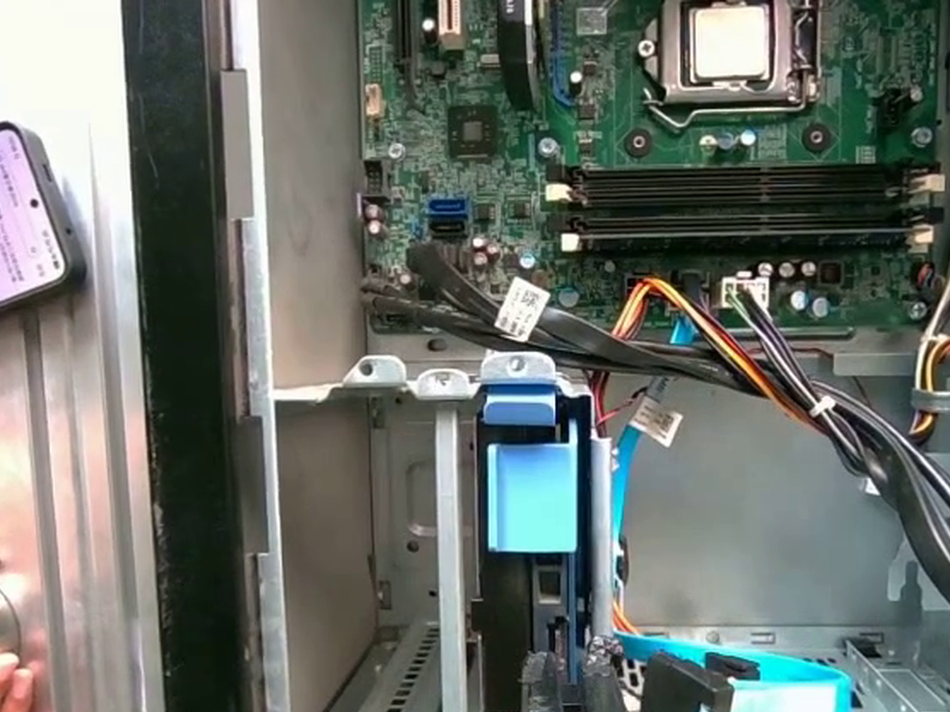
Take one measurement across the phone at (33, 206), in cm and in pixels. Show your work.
Actual size ≈ 7.6 cm
Edge pixels: (33, 134), (33, 297)
Size in pixels = 297 − 134 = 163 px
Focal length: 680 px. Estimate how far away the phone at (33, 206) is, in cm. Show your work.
Depth = focal length × actual size ÷ size in pixels = 680 × 7.6 ÷ 163 = 31.7 cm
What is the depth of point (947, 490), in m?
0.22
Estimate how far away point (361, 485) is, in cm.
30.1
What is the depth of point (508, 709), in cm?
17.2
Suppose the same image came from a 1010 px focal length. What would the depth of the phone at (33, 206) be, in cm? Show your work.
Depth = focal length × actual size ÷ size in pixels = 1010 × 7.6 ÷ 163 = 47.1 cm
